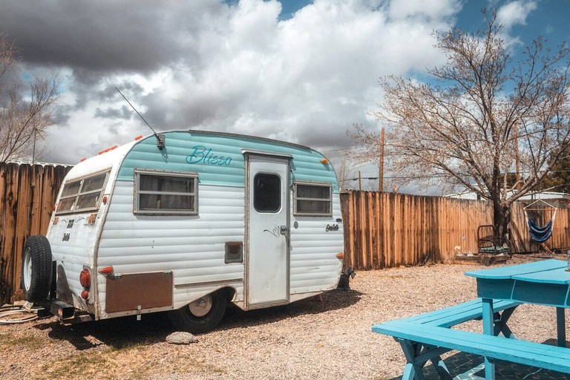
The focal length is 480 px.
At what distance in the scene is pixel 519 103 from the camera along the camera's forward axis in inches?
625

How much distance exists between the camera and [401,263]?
44.9ft

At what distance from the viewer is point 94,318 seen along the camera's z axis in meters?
5.53

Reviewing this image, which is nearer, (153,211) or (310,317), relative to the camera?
(153,211)

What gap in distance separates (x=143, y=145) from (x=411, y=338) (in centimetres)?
401

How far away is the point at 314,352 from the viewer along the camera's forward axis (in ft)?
18.0

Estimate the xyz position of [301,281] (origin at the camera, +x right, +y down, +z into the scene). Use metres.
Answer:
(0.26, 1.41, 7.36)

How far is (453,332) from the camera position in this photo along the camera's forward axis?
13.1ft

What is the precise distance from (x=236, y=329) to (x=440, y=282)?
19.7 ft

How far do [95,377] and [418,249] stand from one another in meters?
11.1

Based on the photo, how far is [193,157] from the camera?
21.2ft

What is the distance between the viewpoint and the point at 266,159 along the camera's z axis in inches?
283

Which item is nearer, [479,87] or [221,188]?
[221,188]

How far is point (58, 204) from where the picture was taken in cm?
727

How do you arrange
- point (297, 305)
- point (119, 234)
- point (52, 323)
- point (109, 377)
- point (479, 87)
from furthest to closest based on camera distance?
point (479, 87)
point (297, 305)
point (52, 323)
point (119, 234)
point (109, 377)

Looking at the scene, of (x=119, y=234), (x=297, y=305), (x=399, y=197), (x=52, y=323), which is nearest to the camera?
(x=119, y=234)

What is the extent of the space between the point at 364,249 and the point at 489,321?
8394 millimetres

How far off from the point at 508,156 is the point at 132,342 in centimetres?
1368

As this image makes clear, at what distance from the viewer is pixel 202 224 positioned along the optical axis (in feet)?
21.0

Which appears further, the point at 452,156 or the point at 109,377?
the point at 452,156

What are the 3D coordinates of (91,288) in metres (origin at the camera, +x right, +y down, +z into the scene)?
(-2.21, 1.12, 5.48)

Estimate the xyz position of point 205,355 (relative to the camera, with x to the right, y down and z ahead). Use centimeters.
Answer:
(-90, 188, 545)

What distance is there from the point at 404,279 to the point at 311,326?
17.1 ft
